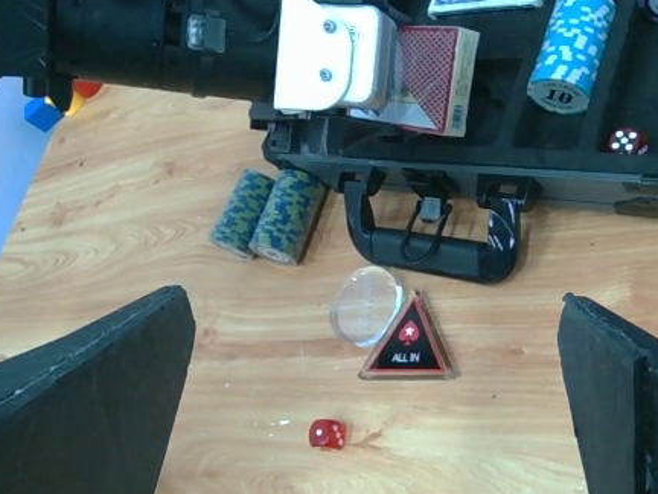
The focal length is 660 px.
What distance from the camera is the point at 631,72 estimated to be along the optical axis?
14.62 inches

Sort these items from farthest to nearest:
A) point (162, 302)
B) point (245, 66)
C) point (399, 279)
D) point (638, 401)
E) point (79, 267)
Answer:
point (79, 267) → point (399, 279) → point (245, 66) → point (162, 302) → point (638, 401)

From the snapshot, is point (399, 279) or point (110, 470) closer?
point (110, 470)

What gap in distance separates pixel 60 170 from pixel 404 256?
580 mm

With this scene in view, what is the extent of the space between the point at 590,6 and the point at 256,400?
1.157 feet

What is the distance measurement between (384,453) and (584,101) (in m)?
0.248

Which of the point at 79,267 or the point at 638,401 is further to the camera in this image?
the point at 79,267

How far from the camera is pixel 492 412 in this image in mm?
378

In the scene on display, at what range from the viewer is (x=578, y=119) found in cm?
38.5

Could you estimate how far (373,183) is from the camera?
0.455 m

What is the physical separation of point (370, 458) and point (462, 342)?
0.304ft

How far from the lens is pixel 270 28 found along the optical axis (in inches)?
13.08

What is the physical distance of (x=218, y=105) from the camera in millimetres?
703

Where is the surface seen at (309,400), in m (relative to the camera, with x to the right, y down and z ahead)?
(-0.012, 0.106, 0.464)

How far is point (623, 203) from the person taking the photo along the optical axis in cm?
35.3

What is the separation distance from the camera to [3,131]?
903 millimetres

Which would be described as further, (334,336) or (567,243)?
(334,336)

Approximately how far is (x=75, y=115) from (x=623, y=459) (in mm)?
918

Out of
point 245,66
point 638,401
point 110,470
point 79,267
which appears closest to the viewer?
point 638,401

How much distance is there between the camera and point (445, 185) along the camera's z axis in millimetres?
422

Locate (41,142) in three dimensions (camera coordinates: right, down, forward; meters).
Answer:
(-0.392, -0.145, 0.939)

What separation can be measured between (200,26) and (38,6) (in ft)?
0.227

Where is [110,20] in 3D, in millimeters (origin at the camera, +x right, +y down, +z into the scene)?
(-100, -104, 309)
